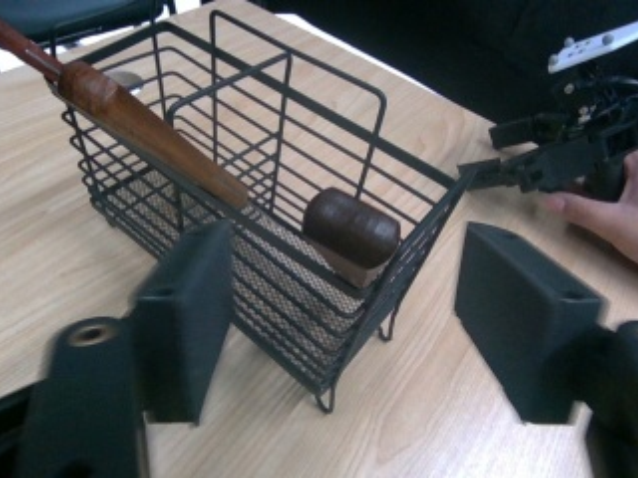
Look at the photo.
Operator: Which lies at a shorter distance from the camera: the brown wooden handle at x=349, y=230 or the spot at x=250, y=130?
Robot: the brown wooden handle at x=349, y=230
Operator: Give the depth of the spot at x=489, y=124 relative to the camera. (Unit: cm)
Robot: 48.0 centimeters
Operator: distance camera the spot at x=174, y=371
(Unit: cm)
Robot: 7.4 centimeters
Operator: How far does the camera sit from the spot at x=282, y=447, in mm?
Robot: 235 millimeters
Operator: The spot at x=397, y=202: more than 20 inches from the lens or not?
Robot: nope
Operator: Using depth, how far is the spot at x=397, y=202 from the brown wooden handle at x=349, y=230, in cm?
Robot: 19.6 centimeters
